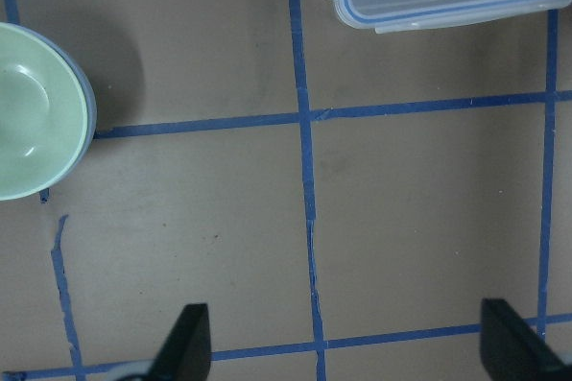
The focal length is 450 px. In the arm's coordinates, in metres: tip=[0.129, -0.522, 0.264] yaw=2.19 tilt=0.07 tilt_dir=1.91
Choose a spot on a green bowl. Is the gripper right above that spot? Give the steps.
Green bowl: pixel (34, 111)
Going straight down, the gripper lands at: (304, 175)
Error right in the image ≈ -0.238 m
Error up in the image ≈ 0.066 m
Image right, in the arm's axes = (cos(yaw), sin(yaw)) = (cos(2.19), sin(2.19)) = (-0.580, 0.814)
Image up, in the arm's axes = (-sin(yaw), cos(yaw)) = (-0.814, -0.580)
Move = error right × image right + error up × image up = -0.238 × (-0.580, 0.814) + 0.066 × (-0.814, -0.580) = (0.084, -0.232) m
Goal = tip + move = (0.129, -0.522) + (0.084, -0.232) = (0.213, -0.754) m
Distance to move = √(0.084² + (-0.232)²) = 0.247 m
Lined up (within 0.02 m)? 0.247 ≥ 0.02, so no
